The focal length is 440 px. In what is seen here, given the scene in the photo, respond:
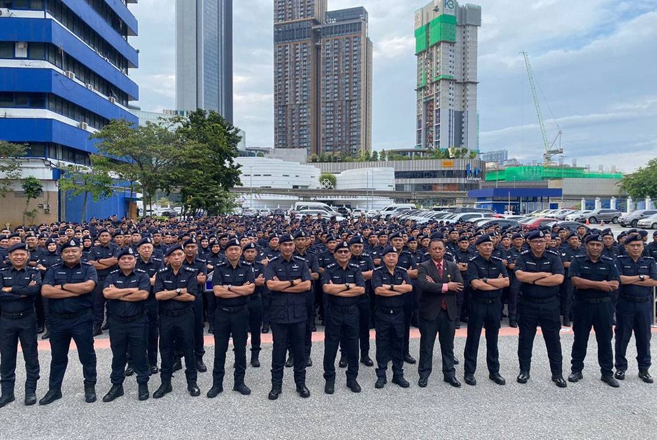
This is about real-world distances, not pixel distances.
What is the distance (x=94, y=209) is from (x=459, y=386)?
3500cm

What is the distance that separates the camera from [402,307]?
5871 millimetres

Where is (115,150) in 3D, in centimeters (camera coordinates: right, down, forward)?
(-1180, -388, 2459)

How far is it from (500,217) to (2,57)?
34.8 metres

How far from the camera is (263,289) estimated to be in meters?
7.85

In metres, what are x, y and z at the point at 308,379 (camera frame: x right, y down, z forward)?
(-0.27, 2.15, 5.96)

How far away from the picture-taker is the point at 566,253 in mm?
9086

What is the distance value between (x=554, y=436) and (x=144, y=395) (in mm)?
4552

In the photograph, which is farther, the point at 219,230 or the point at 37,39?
the point at 37,39

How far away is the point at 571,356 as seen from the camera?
632 centimetres

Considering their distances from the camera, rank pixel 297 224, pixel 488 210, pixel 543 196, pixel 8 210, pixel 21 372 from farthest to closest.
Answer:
pixel 543 196 → pixel 488 210 → pixel 8 210 → pixel 297 224 → pixel 21 372

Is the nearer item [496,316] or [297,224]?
[496,316]

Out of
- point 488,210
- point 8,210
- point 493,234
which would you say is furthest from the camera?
point 488,210

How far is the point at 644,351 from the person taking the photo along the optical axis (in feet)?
19.1

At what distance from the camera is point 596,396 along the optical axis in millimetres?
5363

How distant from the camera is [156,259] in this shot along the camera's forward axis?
22.2 ft

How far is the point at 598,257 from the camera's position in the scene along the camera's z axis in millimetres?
5926

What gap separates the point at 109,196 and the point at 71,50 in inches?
493

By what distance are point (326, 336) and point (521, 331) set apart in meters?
2.64

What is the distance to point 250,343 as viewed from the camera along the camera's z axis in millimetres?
7211

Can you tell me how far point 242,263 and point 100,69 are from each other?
1469 inches

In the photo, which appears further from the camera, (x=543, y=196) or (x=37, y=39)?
(x=543, y=196)

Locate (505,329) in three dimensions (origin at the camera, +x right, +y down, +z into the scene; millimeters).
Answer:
(3253, 2010, 8141)
